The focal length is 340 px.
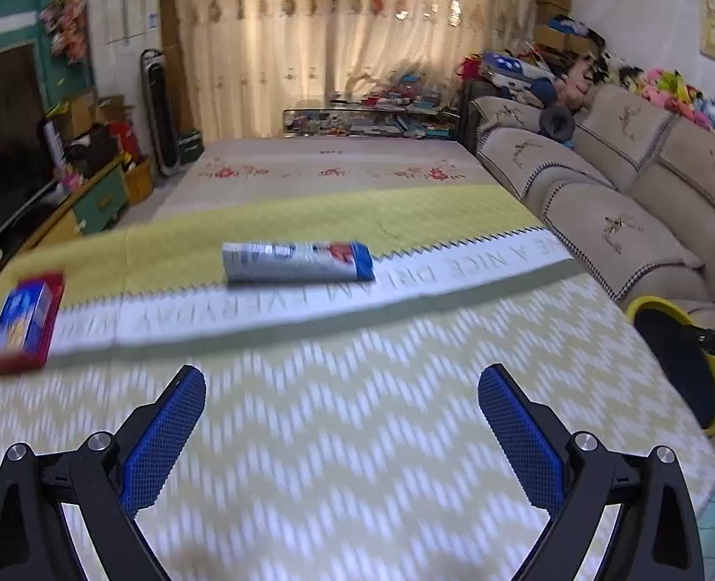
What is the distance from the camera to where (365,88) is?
232.8 cm

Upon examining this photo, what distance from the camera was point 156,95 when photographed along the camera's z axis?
1.593m

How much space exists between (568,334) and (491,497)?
0.158 metres

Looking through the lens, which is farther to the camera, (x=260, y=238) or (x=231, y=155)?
(x=231, y=155)

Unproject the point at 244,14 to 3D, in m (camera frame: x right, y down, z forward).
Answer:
(-0.796, -2.022, 1.750)

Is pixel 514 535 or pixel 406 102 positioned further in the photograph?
pixel 406 102

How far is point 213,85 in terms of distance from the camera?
81.63 inches

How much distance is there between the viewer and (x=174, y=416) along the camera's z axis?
0.272ft

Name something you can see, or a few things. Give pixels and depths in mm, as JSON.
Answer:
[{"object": "chevron-patterned tablecloth", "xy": [341, 465], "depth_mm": 168}]

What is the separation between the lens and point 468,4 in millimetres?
1781

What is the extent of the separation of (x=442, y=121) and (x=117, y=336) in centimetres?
248.6

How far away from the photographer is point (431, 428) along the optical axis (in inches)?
7.38

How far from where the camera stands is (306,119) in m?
2.222

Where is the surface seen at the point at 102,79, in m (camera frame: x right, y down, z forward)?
(-1.660, -1.386, 1.411)

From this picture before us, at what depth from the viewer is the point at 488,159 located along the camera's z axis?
1.743 metres

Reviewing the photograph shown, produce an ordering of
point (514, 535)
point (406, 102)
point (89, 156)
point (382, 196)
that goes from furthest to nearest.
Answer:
1. point (406, 102)
2. point (89, 156)
3. point (382, 196)
4. point (514, 535)

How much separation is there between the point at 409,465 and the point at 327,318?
120mm

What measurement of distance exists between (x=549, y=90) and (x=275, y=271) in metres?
2.284
